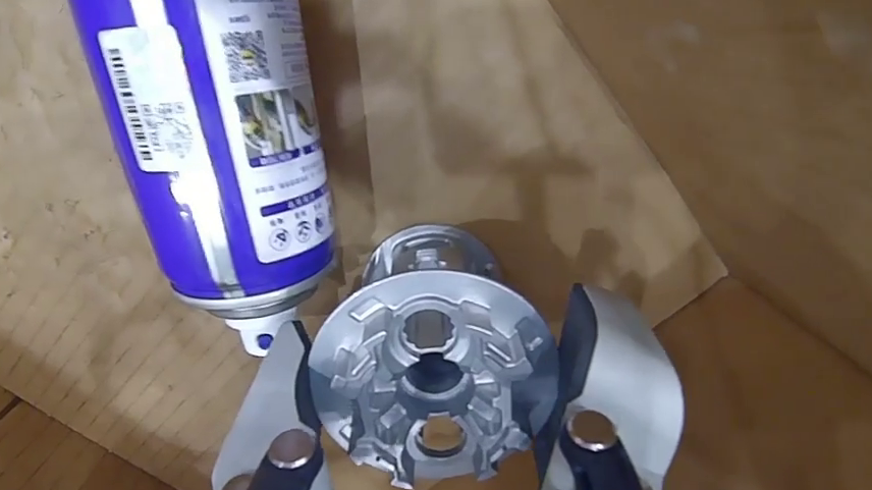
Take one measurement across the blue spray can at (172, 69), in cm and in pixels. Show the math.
Real size ≈ 4.3 cm
Opposite edges: (95, 87), (305, 39)
Size in pixels = √((305 − 95)² + (87 − 39)²) = 215 px
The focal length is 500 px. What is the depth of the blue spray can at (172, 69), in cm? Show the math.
Depth = focal length × real size / size in pixels = 500 × 4.3 / 215 = 10.0 cm
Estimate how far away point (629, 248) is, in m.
0.160
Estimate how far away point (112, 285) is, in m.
0.160
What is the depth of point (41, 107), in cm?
13.3
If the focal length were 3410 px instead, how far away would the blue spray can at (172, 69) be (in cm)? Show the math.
Depth = focal length × real size / size in pixels = 3410 × 4.3 / 215 = 68.2 cm
